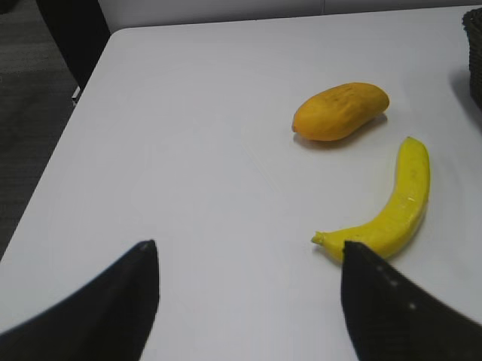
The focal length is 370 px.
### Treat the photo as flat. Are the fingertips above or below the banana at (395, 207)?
below

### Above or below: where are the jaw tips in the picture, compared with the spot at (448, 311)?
above

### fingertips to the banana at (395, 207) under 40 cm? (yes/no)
yes

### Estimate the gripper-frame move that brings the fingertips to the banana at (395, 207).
14.1 cm to the right, then 8.6 cm down, then 21.1 cm forward

